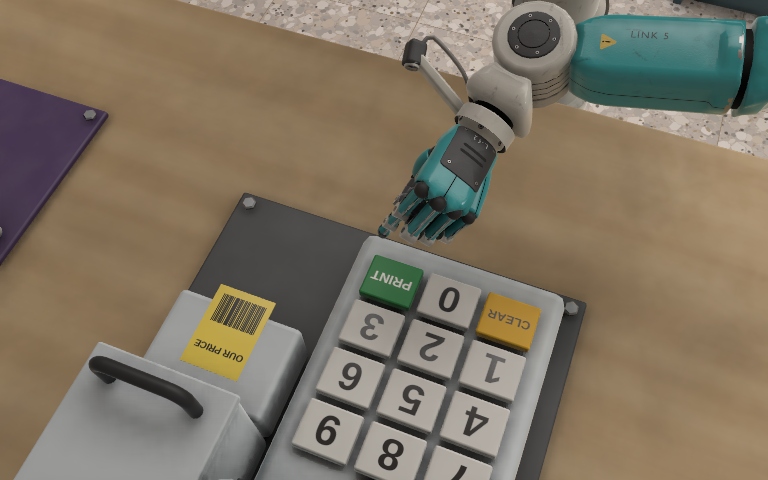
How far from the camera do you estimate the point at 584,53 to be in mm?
486

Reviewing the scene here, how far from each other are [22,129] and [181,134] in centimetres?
16.5

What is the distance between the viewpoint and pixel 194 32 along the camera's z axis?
821 millimetres

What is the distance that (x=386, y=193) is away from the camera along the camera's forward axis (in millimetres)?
705

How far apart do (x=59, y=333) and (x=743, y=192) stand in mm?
651

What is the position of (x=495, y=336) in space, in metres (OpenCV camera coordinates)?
(0.088, 0.076, 0.566)

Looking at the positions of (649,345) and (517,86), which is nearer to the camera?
(517,86)

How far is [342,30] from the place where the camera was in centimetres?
200.3

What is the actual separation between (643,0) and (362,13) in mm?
793

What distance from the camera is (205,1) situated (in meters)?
2.08

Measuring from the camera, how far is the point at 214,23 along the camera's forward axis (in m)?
0.83

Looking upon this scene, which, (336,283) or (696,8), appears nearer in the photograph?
(336,283)

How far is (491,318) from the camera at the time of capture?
0.57 meters

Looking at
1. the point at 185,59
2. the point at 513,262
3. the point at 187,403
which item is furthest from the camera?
the point at 185,59

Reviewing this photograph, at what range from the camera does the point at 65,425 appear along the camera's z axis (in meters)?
0.47

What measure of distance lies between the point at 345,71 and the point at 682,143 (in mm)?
359

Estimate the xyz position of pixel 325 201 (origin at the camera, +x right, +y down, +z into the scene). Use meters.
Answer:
(-0.057, -0.038, 0.702)

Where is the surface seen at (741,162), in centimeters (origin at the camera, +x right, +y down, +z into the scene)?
(35.3, -7.7, 71.1)

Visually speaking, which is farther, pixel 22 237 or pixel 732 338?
pixel 22 237

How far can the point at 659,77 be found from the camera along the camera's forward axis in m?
0.47

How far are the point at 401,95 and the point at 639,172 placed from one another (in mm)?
255

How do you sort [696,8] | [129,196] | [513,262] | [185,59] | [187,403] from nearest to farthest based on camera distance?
[187,403], [513,262], [129,196], [185,59], [696,8]

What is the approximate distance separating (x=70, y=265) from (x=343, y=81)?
0.33 meters
